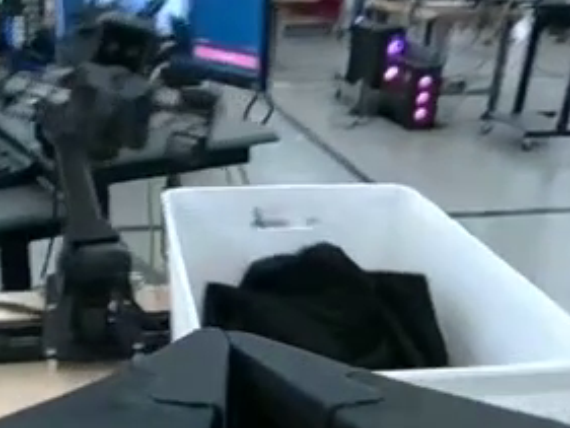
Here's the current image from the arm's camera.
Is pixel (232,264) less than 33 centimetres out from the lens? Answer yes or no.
No

